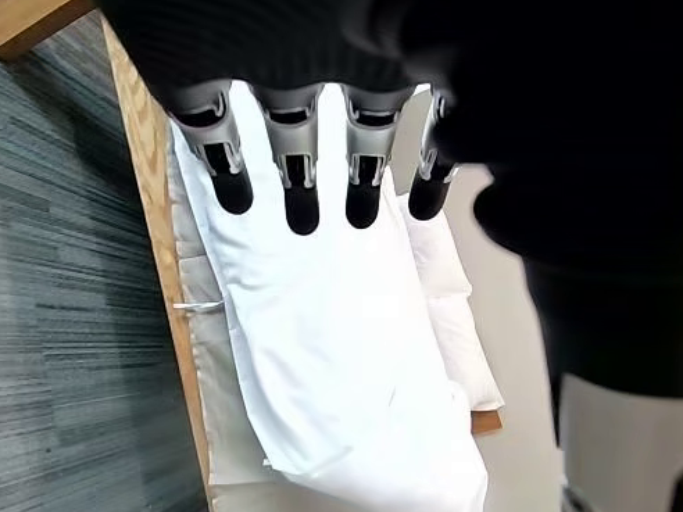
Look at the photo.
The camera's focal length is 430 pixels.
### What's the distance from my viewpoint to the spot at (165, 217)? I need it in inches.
25.6

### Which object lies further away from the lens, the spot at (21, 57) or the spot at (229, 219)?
spot at (21, 57)

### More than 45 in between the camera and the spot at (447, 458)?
Nope.

